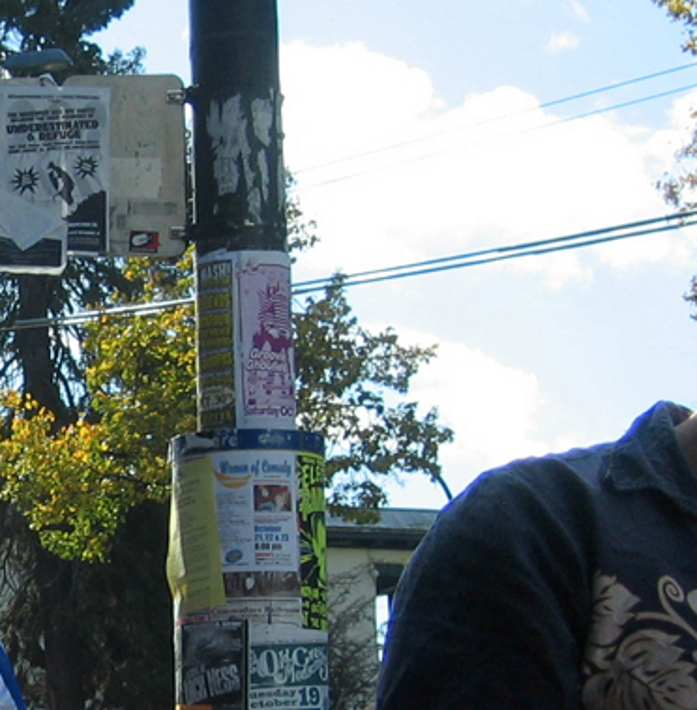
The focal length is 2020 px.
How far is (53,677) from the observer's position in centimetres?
3854

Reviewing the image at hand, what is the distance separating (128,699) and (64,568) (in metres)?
2.75

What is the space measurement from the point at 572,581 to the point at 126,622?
36.6 meters

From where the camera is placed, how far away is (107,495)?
3167 cm

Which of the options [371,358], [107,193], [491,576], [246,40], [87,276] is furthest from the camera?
[87,276]

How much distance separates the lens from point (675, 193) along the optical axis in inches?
761

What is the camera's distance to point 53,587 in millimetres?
38475

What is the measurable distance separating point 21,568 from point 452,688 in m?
37.6

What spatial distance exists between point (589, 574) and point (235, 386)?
10.5 feet

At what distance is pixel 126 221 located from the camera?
21.7ft

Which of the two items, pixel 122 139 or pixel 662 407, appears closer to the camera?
pixel 662 407

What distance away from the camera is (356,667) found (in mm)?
42631

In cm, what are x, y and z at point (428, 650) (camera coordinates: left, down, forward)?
(-8, 30, 203)

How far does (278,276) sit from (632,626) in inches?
128

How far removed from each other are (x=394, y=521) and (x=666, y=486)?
5385cm

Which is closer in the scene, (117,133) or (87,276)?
(117,133)

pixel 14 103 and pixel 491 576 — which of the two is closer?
pixel 491 576

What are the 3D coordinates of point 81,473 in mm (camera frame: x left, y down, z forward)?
(4119, 1820, 31379)

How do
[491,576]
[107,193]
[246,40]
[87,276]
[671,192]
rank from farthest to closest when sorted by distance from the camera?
[87,276] > [671,192] > [107,193] > [246,40] > [491,576]

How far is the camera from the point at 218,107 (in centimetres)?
525

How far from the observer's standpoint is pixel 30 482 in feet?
104

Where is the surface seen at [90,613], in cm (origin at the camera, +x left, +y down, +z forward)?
(484, 486, 3828)

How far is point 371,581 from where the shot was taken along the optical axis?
50.4m
